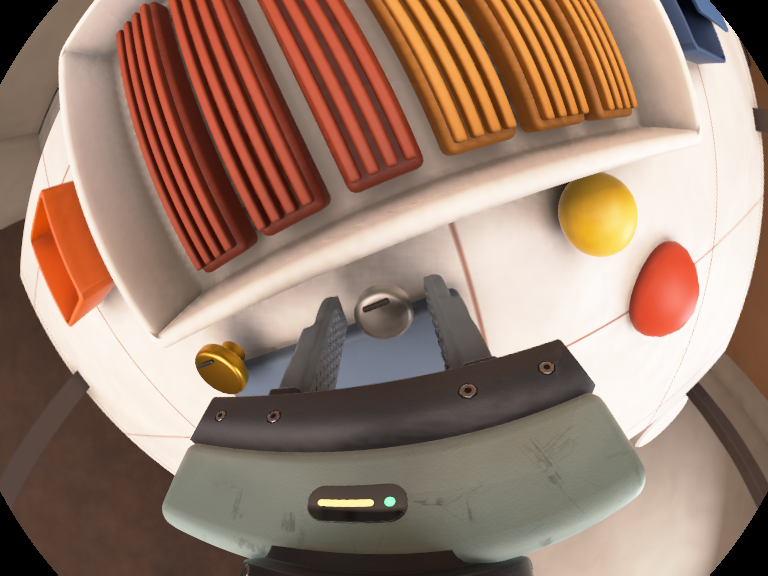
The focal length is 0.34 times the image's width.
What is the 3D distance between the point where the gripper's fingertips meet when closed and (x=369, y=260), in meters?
0.030

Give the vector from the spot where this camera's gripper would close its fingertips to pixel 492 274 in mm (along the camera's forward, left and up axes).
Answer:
(18, -75, 17)

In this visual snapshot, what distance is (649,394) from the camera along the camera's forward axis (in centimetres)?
27.3

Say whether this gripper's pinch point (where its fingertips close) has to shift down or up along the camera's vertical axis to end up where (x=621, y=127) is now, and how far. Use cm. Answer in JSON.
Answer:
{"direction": "up", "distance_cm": 12.3}

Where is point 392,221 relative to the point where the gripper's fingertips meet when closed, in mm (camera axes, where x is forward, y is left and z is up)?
(-65, -3, 30)

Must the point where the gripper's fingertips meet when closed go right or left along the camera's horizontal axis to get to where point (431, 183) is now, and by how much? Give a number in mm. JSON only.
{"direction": "right", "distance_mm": 25}

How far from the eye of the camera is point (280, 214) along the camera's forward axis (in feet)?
0.383

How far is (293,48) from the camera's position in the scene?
3.09 inches

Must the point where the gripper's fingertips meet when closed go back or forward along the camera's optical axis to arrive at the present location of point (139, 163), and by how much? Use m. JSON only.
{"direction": "back", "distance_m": 0.036}

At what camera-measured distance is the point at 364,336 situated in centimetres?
17.2

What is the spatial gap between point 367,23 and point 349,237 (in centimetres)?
12.9

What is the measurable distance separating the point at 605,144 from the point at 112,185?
0.277 m

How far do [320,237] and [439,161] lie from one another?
7.7cm

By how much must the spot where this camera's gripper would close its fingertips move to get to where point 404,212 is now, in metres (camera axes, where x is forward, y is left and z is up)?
(-0.065, -0.007, 0.034)

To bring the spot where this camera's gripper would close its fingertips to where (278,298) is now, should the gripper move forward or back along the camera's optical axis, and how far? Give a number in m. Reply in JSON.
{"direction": "forward", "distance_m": 0.026}

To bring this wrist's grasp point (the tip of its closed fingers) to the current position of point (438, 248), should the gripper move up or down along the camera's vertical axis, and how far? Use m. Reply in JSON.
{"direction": "up", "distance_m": 0.033}

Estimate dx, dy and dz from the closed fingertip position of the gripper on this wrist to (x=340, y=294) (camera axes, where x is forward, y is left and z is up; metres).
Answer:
(0.025, 0.030, 0.003)

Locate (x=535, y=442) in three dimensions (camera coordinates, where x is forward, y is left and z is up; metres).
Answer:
(0.038, -0.029, -0.029)

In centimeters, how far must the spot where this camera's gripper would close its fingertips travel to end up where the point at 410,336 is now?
3.6

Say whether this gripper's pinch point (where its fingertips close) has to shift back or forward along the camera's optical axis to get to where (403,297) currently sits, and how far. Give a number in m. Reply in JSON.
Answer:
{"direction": "back", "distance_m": 0.020}
